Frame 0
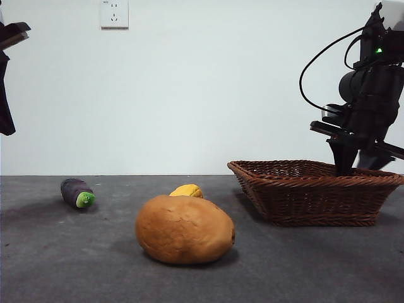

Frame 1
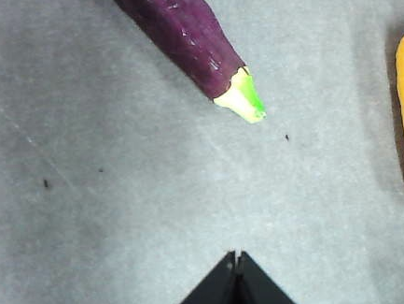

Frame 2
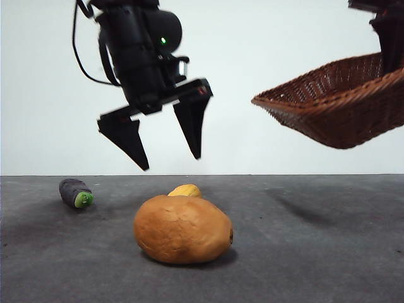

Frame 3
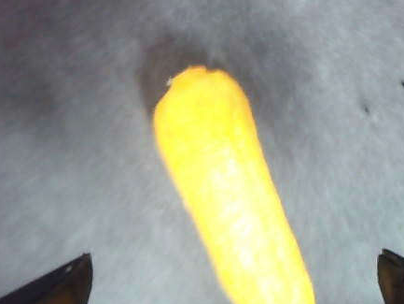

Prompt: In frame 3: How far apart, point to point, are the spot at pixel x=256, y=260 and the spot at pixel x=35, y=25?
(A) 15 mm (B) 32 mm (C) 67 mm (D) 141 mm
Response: D

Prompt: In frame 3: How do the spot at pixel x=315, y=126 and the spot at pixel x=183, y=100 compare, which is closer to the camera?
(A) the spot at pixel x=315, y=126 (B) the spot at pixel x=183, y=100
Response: B

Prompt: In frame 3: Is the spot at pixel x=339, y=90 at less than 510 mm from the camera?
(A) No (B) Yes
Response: B

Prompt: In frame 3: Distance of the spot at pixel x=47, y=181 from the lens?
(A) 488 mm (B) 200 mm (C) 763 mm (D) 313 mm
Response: B

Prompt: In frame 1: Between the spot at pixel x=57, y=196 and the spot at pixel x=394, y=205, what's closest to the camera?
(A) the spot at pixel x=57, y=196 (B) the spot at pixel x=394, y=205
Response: A

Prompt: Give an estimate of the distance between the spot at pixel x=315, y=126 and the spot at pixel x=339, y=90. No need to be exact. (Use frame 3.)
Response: 22 mm

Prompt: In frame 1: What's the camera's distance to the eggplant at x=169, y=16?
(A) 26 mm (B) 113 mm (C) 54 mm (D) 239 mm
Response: D

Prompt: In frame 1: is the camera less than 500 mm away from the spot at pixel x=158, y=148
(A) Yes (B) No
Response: A

